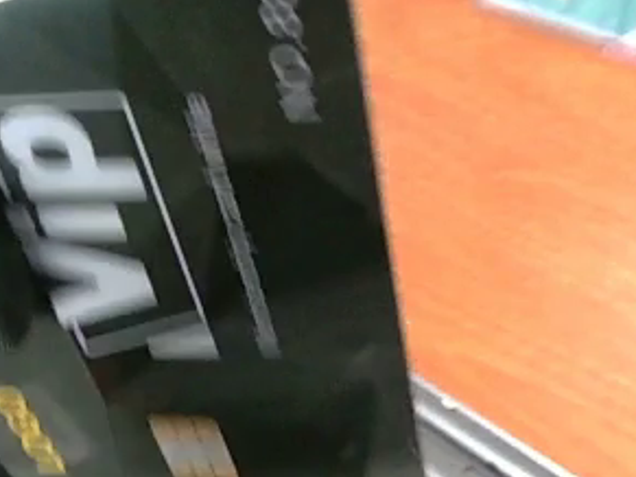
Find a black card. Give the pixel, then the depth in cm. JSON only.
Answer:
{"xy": [228, 92], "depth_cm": 6.9}

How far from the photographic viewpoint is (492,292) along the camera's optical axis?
1.086 feet

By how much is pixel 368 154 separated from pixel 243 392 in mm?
35

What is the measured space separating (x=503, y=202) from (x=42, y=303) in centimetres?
24.9

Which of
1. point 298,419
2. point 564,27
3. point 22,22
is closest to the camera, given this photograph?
point 22,22

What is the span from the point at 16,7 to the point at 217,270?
28 mm

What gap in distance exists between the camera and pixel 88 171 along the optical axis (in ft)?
0.26

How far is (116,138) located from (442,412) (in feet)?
1.02

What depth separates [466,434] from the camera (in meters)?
0.36

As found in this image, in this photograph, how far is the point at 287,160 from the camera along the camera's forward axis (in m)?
0.07

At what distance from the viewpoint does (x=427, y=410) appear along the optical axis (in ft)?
1.23

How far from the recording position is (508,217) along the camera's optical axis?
1.043 ft

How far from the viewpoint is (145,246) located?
8.2 centimetres

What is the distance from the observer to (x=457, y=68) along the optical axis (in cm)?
32.2

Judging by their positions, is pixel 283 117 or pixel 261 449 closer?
pixel 283 117

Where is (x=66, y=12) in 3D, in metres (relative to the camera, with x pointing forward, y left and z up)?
(0.068, 0.019, 0.017)

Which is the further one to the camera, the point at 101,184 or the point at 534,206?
the point at 534,206

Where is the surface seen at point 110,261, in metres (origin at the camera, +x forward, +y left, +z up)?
(0.084, 0.019, -0.002)
